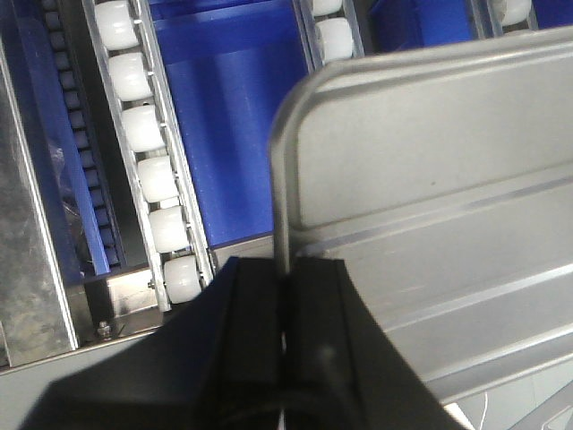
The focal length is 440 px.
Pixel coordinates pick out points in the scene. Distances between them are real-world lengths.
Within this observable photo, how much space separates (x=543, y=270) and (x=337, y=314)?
0.124 metres

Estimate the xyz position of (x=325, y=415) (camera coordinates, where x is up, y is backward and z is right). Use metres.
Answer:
(-0.035, -0.072, 0.008)

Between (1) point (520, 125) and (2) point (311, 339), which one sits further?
(1) point (520, 125)

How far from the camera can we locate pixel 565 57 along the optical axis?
15.7cm

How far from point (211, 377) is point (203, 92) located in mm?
794

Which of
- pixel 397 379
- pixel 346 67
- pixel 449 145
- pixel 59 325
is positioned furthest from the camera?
pixel 59 325

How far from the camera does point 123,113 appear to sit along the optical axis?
28.1 centimetres

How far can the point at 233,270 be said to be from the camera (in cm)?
11.3

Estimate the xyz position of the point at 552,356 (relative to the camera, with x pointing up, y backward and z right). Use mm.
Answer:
(-62, -172, 107)

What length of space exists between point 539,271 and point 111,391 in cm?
17.0

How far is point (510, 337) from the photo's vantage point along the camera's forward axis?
0.172 metres

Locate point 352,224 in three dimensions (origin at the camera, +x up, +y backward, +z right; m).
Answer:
(-0.010, -0.153, 0.026)

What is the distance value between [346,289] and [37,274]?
221mm

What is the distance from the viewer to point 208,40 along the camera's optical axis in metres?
0.755

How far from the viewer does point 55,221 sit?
0.891 ft

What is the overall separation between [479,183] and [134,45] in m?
0.235

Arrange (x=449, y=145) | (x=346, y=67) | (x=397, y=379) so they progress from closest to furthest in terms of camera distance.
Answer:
(x=397, y=379), (x=346, y=67), (x=449, y=145)

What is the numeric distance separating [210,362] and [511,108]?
0.139 meters

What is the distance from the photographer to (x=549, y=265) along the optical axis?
6.93 inches

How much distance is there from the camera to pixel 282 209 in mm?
131

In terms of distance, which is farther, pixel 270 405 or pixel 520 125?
pixel 520 125

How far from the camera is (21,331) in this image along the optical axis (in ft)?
0.847

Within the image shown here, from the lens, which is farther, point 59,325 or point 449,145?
point 59,325
